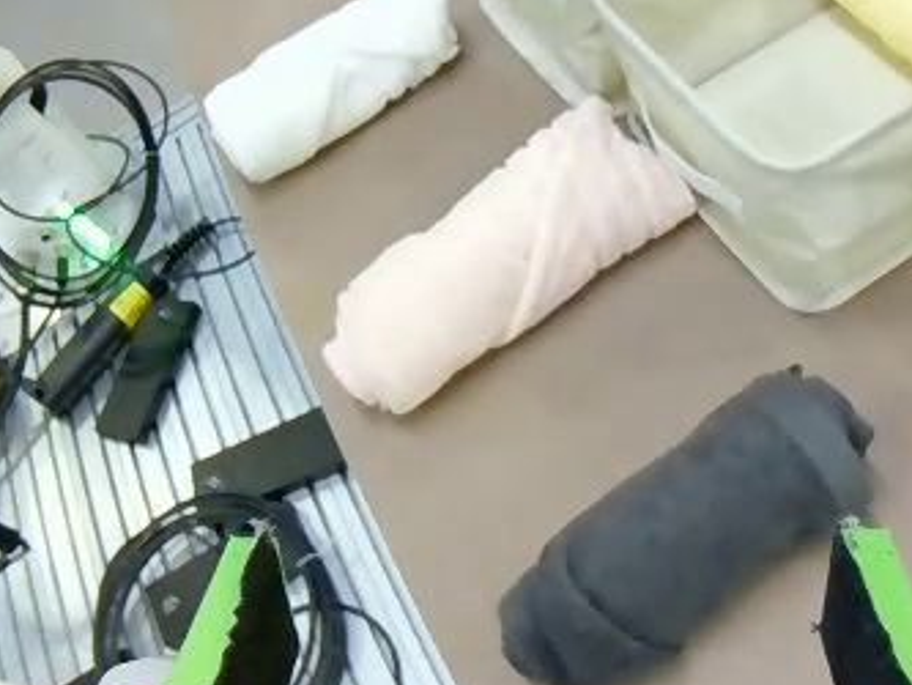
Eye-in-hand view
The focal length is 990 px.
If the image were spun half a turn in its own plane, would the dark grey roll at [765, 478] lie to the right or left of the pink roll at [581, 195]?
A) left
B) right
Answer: A
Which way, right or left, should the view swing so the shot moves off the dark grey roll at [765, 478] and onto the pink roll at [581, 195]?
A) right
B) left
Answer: B
